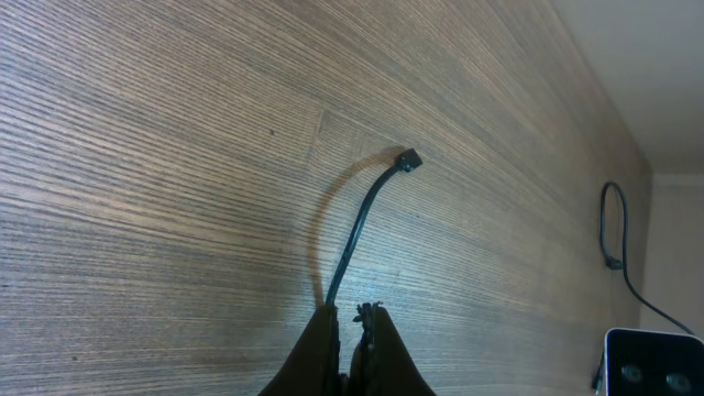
Does the point at (469, 263) lie beyond 20 cm of the camera?
Answer:
Yes.
Can you tell me which is farther away, the point at (570, 330) or the point at (193, 121)?
Answer:
The point at (570, 330).
How far is it from the point at (146, 89) over to the point at (469, 263)? Give it in centimeters.
Answer:
29.4 cm.
How far does the point at (580, 327) lie from the point of view of this shot? Give it in centimeters.
Answer:
54.8 cm.
How far is it from the point at (193, 121) over to the point at (484, 215)? Give it in centimeters.
Answer:
28.2 cm.
Find the distance between the point at (373, 273) and the camera. Give it in centimeters.
Answer:
26.0 cm.
what is distance between the point at (580, 327) and the point at (373, 273)
Give it in centimeters.
Answer:
46.6 cm.
By what amount is the point at (484, 215) deeper than the point at (146, 89)? Give it in centimeters.
Answer:
19.3 cm.
